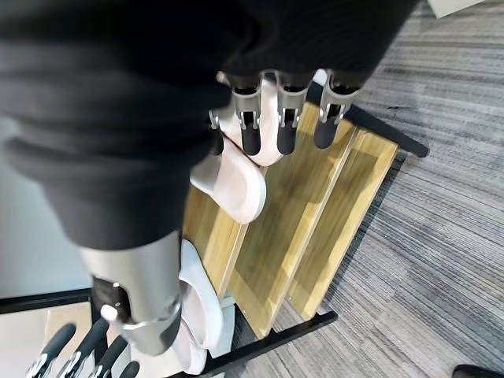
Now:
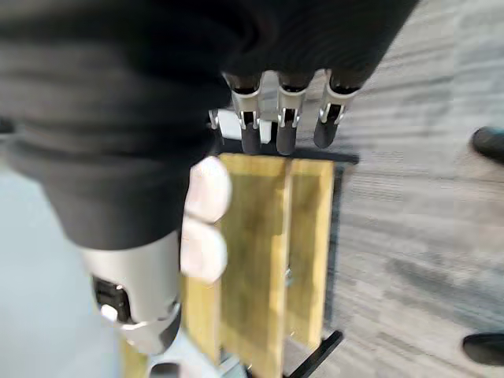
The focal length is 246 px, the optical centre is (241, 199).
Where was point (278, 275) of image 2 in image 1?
[300, 240]
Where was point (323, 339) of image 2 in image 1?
[317, 314]
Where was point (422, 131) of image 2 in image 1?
out of view
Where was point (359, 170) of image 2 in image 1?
[423, 165]
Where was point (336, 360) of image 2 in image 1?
[322, 336]
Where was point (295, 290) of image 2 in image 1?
[307, 261]
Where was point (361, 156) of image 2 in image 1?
[432, 150]
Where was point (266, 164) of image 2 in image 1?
hidden
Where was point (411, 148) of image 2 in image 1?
[493, 159]
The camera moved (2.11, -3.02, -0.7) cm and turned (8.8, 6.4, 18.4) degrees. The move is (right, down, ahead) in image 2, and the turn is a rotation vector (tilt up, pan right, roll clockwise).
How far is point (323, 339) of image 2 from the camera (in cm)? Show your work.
Same point in image 1: (317, 314)
Lens distortion: small
With the camera's turn undone = (317, 314) rotated by (-8.8, -6.4, -18.4) degrees = (332, 330)
Parallax in x = 332 - 323 = 9 px, too small to triangulate
Depth ≈ 72.3 cm
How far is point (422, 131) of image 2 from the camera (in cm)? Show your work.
Same point in image 1: out of view, so can't triangulate
Depth ≈ 56.9 cm
